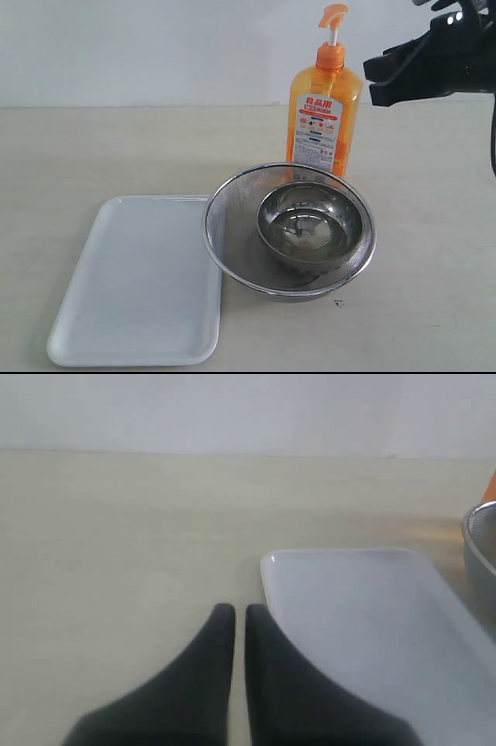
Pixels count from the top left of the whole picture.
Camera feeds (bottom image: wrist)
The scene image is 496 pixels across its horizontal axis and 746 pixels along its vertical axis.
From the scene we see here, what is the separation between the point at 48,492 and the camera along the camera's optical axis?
0.574 m

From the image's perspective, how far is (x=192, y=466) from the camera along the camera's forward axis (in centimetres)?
67.9

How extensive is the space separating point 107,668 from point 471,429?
747 millimetres

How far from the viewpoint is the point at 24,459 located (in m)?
0.673

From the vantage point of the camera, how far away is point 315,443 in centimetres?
72.8

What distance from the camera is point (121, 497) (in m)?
0.572

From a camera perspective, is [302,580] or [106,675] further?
[302,580]

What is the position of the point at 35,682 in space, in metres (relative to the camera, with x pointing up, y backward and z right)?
(-0.111, -0.306, -0.168)

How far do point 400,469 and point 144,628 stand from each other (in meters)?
0.556

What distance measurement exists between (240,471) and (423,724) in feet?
1.582

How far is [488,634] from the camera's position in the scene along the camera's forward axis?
0.365 metres

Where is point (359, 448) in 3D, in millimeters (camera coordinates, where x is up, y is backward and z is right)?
(183, -738, 219)

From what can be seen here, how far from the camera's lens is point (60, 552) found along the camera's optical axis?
0.452 meters

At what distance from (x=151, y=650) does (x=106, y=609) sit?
2.90 inches

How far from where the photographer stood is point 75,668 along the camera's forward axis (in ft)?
1.046

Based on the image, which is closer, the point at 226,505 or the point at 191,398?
the point at 226,505

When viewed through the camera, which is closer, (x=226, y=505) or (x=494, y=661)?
(x=494, y=661)
